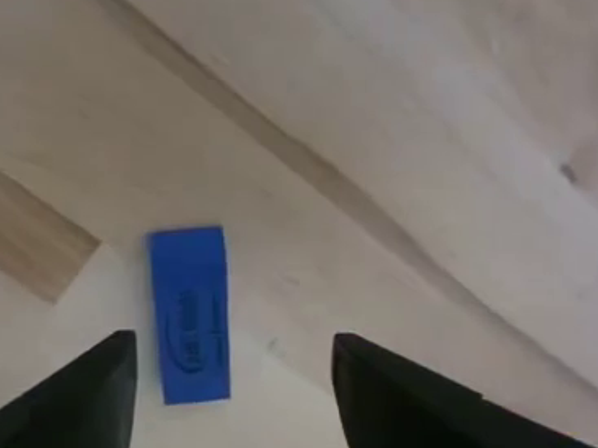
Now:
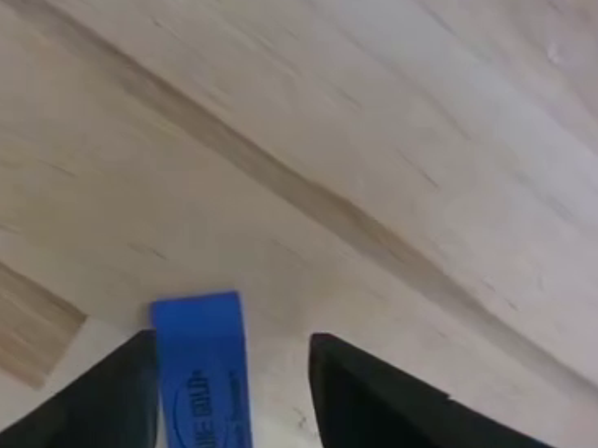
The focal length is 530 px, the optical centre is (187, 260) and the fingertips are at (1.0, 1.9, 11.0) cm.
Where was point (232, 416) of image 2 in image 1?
[213, 330]
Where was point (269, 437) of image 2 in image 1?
[244, 351]
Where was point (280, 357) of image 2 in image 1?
[256, 285]
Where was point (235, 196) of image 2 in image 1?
[227, 145]
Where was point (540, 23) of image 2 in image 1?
[485, 21]
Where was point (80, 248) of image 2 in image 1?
[97, 183]
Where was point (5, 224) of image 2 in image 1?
[33, 159]
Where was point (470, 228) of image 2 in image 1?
[419, 187]
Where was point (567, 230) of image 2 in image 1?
[496, 194]
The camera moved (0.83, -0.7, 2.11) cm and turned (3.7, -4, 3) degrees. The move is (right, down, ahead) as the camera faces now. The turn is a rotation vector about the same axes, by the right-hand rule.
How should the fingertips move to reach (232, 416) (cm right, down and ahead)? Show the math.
In image 1: (213, 330)
Lens distortion: small
With the camera's turn undone = (213, 330) rotated by (-3.7, 4, -3) degrees = (255, 363)
Shift in y = 363 - 416 = -53 px
Pixels from centre = 363 - 260 = 103 px
Depth = (focal length × move down - pixels from centre × move ahead) / shift = (530 × (-0.7) - 103 × 2.11) / (-53) = (-371 - 217.33) / (-53) = -588.33 / (-53) = 11.1 cm
Right of the camera = (x - centre x) × depth / focal length = (232 - 187) × 11.1 / 530 = 0.9 cm
Down from the camera = (y - centre y) × depth / focal length = (416 - 260) × 11.1 / 530 = 3.3 cm
Offset = (right, down, depth) - fingertips = (0.9, 3.3, 11.1) - (1.0, 1.9, 11.0) = (-0.1, 1.4, 0.1) cm
Between the fingers? maybe
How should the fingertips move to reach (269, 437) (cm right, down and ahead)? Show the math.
In image 1: (244, 351)
Lens distortion: small
With the camera's turn undone = (244, 351) rotated by (-3.7, 4, -3) degrees = (289, 384)
Shift in y = 384 - 437 = -53 px
Pixels from centre = 384 - 260 = 124 px
Depth = (focal length × move down - pixels from centre × move ahead) / shift = (530 × (-0.7) - 124 × 2.11) / (-53) = (-371 - 261.64) / (-53) = -632.64 / (-53) = 11.9 cm
Right of the camera = (x - centre x) × depth / focal length = (269 - 187) × 11.9 / 530 = 1.8 cm
Down from the camera = (y - centre y) × depth / focal length = (437 - 260) × 11.9 / 530 = 4.0 cm
Offset = (right, down, depth) - fingertips = (1.8, 4.0, 11.9) - (1.0, 1.9, 11.0) = (0.8, 2.1, 0.9) cm
Between the fingers? no
